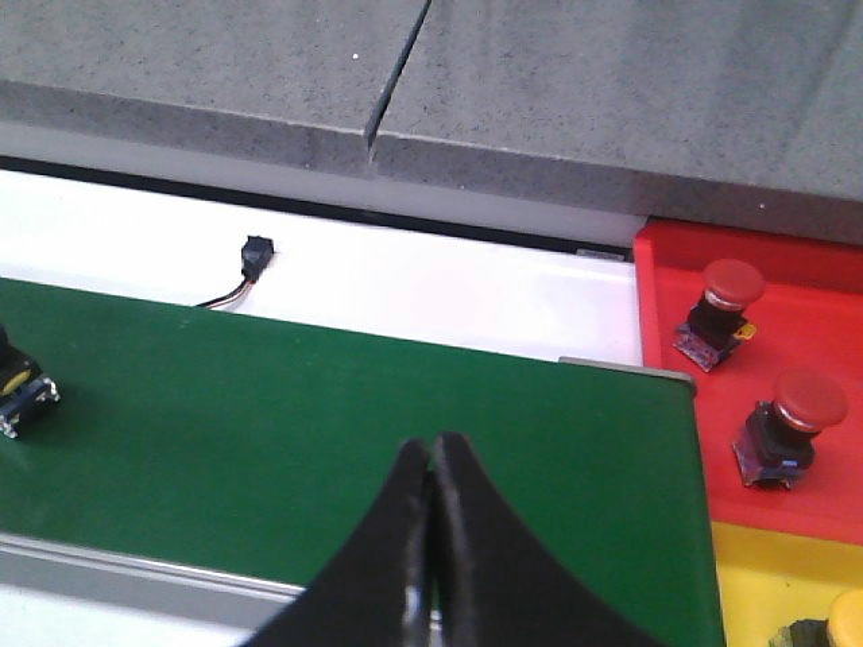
Would a small leftward shift of the gripper, as seen by the wrist camera, take it toward or away from the yellow button @ (846, 609)?
away from
To turn away from the yellow tray @ (780, 578), should the wrist camera pan left or right?
left
